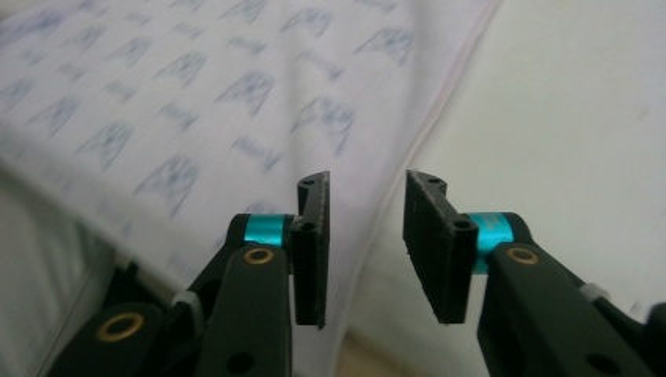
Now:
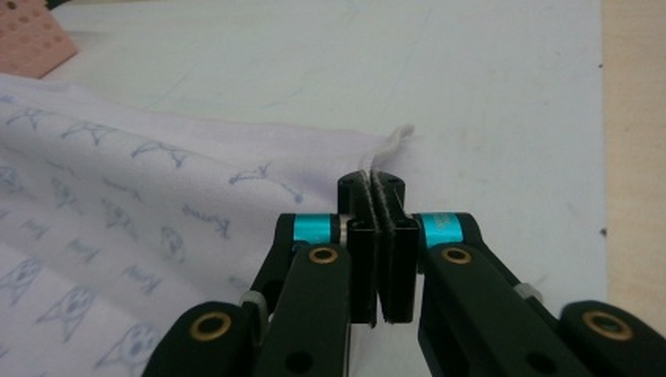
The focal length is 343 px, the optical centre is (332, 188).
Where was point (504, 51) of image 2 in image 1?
out of view
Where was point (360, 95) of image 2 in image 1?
out of view
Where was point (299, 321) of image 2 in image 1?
on the gripper
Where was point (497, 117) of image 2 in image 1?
out of view
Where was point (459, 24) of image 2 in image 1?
out of view
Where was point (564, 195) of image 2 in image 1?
out of view
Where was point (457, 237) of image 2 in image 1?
on the gripper
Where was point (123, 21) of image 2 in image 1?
out of view
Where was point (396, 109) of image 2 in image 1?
out of view
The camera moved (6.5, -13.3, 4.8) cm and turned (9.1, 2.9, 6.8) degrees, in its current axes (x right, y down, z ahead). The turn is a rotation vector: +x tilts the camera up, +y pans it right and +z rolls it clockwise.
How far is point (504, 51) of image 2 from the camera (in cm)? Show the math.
Match in image 1: out of view, so can't triangulate
Depth ≈ 24.2 cm
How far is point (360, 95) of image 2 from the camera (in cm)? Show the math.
Match in image 1: out of view, so can't triangulate
Depth ≈ 24.5 cm
